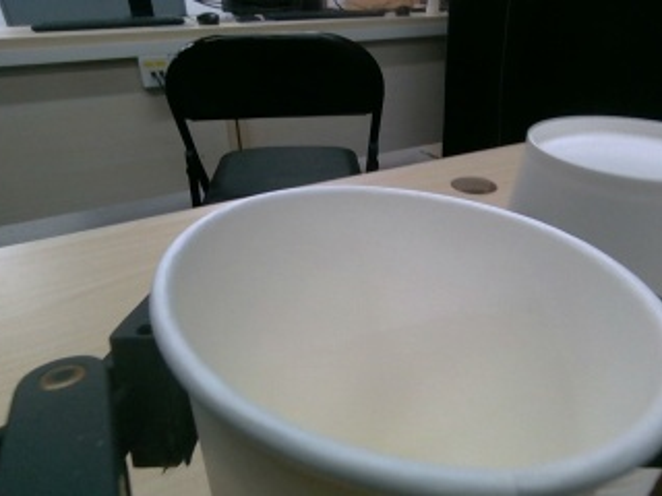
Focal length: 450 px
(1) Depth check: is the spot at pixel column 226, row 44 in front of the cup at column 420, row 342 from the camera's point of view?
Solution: No.
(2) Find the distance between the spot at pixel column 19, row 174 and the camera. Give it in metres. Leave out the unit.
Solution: 1.291
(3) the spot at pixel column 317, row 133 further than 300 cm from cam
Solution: No.
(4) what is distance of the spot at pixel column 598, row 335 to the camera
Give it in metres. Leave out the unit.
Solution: 0.077
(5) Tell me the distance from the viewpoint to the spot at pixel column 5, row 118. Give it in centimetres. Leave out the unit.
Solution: 121.9
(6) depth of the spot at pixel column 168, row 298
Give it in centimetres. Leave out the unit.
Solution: 6.6
